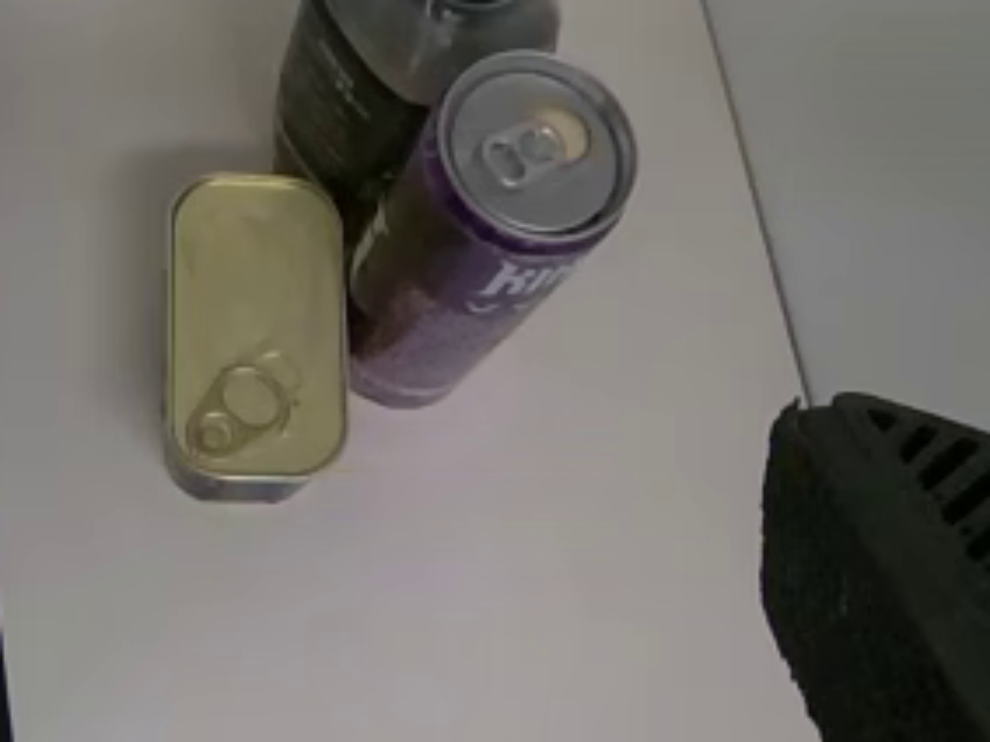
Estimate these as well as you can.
Prompt: dist the gold tin at column 257, row 316 to the bottle at column 404, row 22?
A) 42.2 cm
B) 5.3 cm
C) 21.2 cm
D) 10.6 cm
Response: D) 10.6 cm

Prompt: the gold tin at column 257, row 316, width
A) 5.6 cm
B) 11.2 cm
C) 22.4 cm
D) 44.9 cm
Response: A) 5.6 cm

Prompt: length the gold tin at column 257, row 316 please
A) 17.1 cm
B) 10.3 cm
Response: B) 10.3 cm

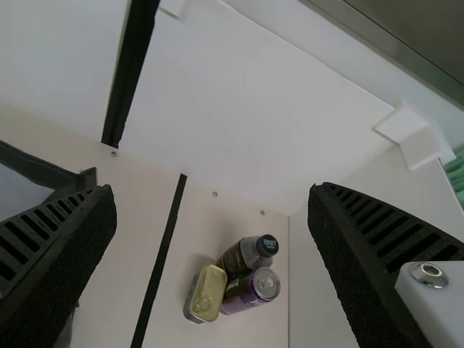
Prompt: dist the black strip at column 163, row 254 to the tin at column 206, row 294?
A) 83.1 cm
B) 12.2 cm
C) 23.1 cm
D) 43.8 cm
Response: B) 12.2 cm

Prompt: the tin at column 206, row 294, width
A) 5.6 cm
B) 12.1 cm
C) 26.1 cm
Response: A) 5.6 cm

Prompt: length the tin at column 206, row 294 please
A) 21.9 cm
B) 101.6 cm
C) 47.2 cm
D) 10.2 cm
Response: D) 10.2 cm

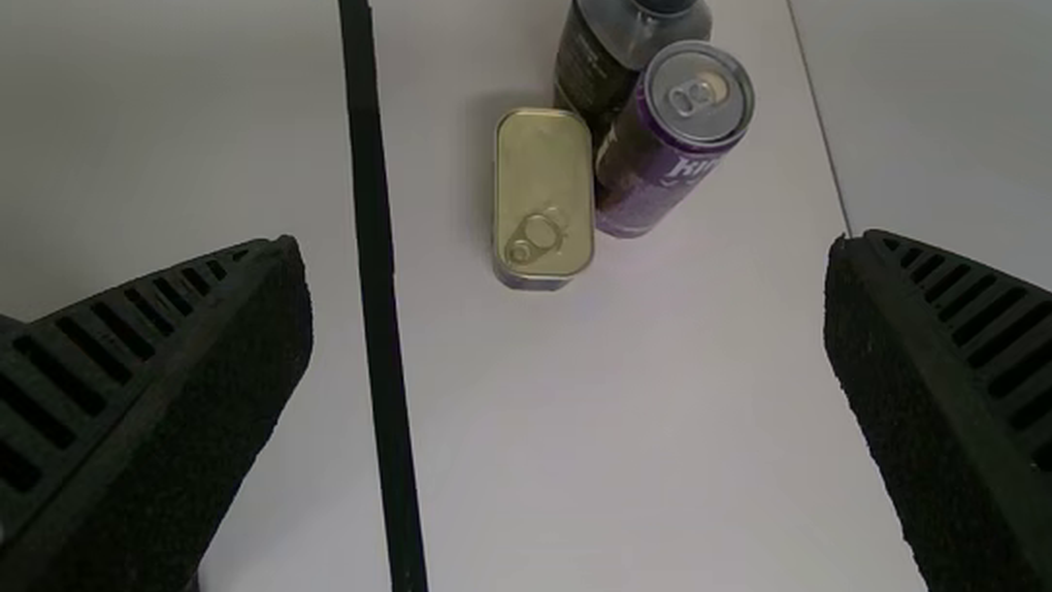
Prompt: dist the bottle at column 633, row 26 to the can at column 672, row 142?
A) 13.7 cm
B) 6.9 cm
Response: B) 6.9 cm

